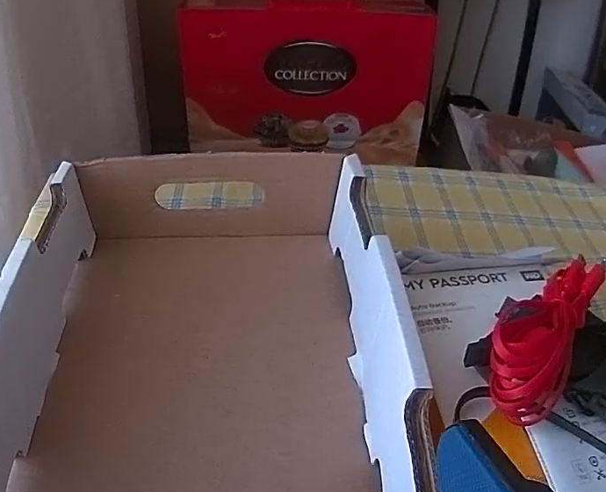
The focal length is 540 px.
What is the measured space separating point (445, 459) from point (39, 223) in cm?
24.4

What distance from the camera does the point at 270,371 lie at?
0.894 ft

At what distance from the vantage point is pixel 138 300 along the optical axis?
304 mm

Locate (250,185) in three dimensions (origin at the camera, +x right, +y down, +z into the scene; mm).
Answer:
(-32, -37, 334)

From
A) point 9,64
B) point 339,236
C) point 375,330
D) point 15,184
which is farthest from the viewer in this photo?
point 15,184

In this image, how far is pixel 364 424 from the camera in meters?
0.25

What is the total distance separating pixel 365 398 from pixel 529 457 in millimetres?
88

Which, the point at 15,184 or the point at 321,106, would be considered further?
the point at 321,106

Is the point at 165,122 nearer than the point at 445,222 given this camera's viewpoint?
No

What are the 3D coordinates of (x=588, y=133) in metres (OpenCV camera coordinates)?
(0.557, -0.216, 0.929)

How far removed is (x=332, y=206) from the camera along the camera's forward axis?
1.136 ft

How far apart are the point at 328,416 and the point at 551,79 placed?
1.09m

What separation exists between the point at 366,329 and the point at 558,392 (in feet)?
0.33

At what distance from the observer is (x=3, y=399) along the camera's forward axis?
0.668 feet

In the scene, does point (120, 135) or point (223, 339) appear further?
point (120, 135)

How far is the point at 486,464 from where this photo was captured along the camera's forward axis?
90mm

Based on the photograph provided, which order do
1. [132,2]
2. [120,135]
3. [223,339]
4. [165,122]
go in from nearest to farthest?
1. [223,339]
2. [120,135]
3. [132,2]
4. [165,122]

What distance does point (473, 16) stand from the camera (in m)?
1.02

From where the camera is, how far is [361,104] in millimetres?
708

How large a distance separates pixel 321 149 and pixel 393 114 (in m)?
0.11

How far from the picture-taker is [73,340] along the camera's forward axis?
0.905 ft

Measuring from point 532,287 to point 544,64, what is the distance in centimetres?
102.2

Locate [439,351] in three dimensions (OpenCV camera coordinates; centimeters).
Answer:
(6.4, 4.7, 24.1)
